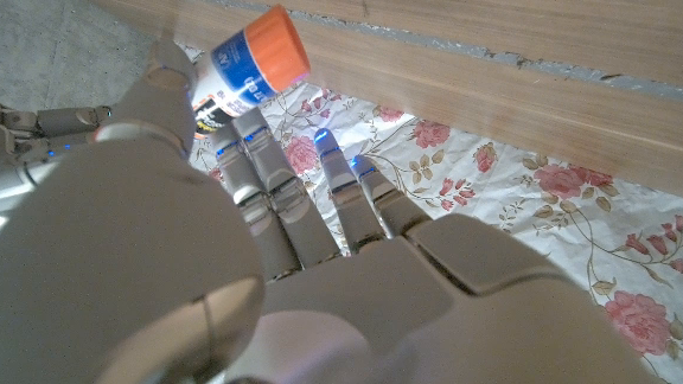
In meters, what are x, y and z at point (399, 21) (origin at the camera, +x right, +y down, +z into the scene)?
(0.049, -0.138, 0.242)

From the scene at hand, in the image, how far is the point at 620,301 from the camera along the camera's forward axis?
0.395 m

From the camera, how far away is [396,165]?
51.2cm

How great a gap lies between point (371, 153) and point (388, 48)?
252 millimetres

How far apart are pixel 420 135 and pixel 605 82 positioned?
289 mm

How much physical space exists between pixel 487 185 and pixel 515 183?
0.126 ft

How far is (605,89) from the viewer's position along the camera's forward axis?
0.765 feet

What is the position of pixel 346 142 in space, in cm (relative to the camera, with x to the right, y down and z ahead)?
(0.8, -9.3, 55.1)

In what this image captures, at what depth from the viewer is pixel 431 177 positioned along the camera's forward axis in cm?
48.9

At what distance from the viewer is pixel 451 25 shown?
22.3cm

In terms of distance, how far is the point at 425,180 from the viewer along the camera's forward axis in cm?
49.1

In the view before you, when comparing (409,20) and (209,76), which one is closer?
(209,76)

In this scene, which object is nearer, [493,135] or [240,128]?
[240,128]

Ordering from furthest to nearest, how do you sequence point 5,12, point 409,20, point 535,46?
point 5,12, point 409,20, point 535,46

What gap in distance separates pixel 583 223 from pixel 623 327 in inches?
5.21

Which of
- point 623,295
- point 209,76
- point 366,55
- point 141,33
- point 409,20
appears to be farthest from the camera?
point 141,33

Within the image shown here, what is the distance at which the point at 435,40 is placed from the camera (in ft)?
0.818

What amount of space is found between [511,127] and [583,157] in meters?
0.104

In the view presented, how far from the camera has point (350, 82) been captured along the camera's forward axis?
1.487ft

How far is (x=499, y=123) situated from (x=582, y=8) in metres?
0.236

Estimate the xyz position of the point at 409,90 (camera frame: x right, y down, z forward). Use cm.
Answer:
(9.5, -13.3, 39.2)

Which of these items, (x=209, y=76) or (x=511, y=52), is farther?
(x=511, y=52)

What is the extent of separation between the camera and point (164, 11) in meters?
0.448
